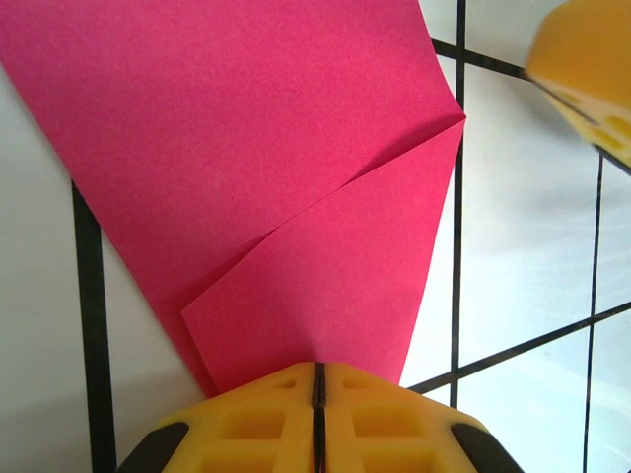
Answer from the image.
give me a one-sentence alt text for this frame A yellow gripper over a partly folded pinkish-red sheet of paper on a white surface with black grid lines.
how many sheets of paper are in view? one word One
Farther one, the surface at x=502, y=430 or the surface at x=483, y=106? the surface at x=502, y=430
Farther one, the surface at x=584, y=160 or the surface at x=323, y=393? the surface at x=584, y=160
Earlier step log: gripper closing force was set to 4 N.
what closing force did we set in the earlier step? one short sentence The closing force was set to 4 N.
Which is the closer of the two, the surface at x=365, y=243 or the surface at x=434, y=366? the surface at x=365, y=243
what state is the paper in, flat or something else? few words Folded over at one end
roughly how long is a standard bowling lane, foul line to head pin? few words About 60 feet (18 m)
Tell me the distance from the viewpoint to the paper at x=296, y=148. around 0.086 m
